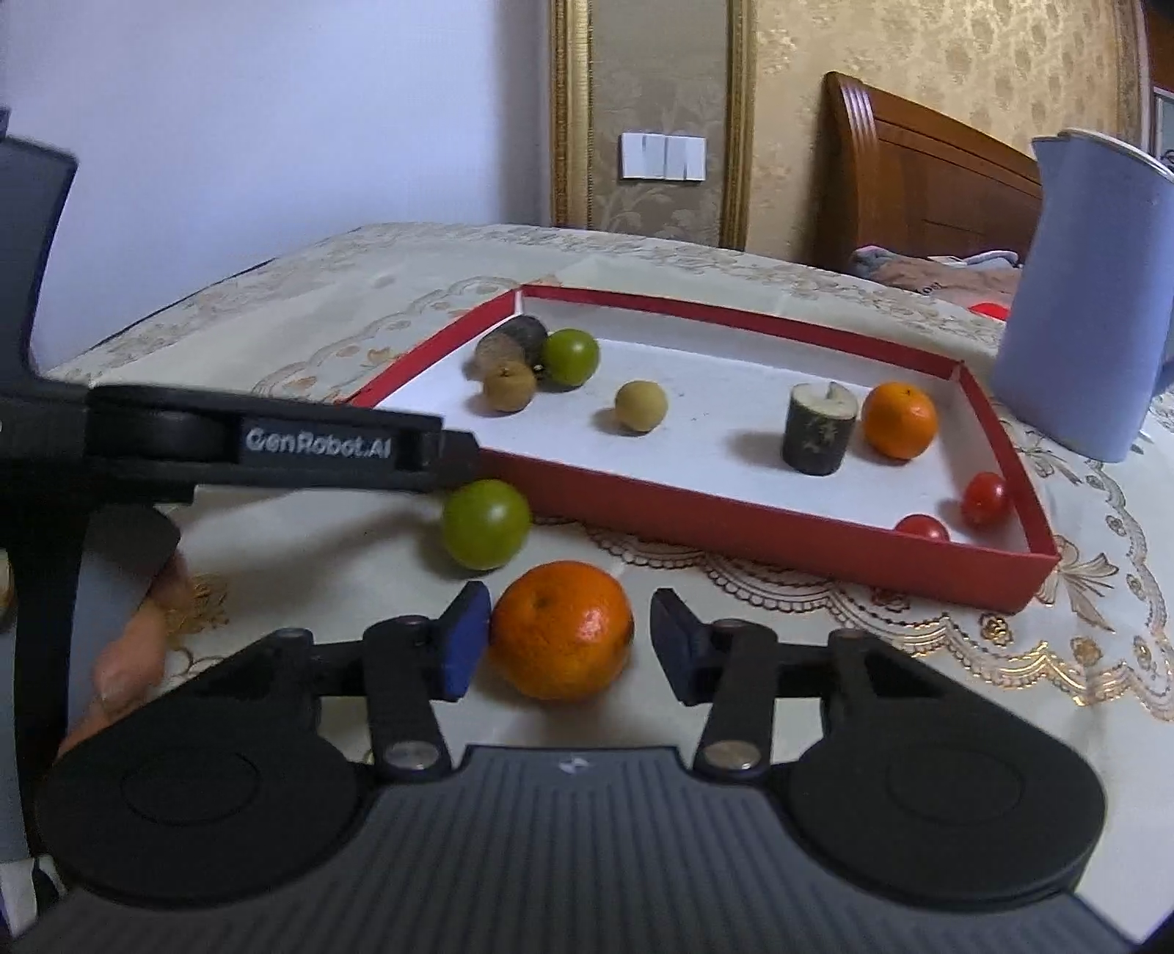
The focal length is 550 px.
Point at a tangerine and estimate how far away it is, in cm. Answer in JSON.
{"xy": [562, 630], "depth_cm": 11.9}
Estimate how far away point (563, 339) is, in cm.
30.6
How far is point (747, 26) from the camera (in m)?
0.775
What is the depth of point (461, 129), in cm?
87.5
